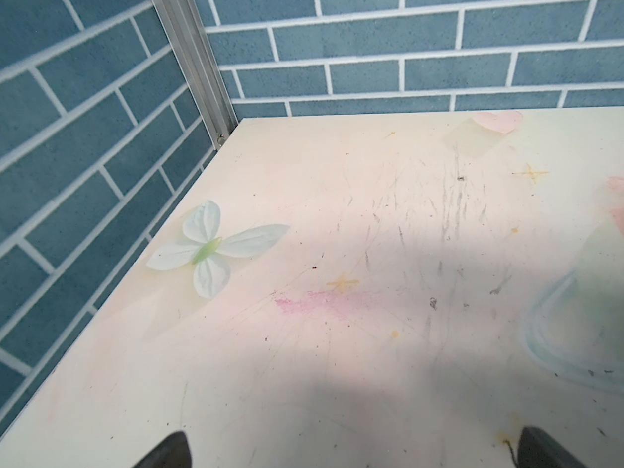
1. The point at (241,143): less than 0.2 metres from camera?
No
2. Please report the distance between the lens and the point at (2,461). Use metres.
Maybe 0.210 metres.
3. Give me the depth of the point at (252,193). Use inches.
Depth: 13.5 inches.
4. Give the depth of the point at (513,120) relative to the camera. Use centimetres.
Somewhere near 33.9 centimetres.
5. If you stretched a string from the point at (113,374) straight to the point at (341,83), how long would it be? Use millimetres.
Roughly 356 millimetres.
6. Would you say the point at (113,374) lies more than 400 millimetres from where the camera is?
No
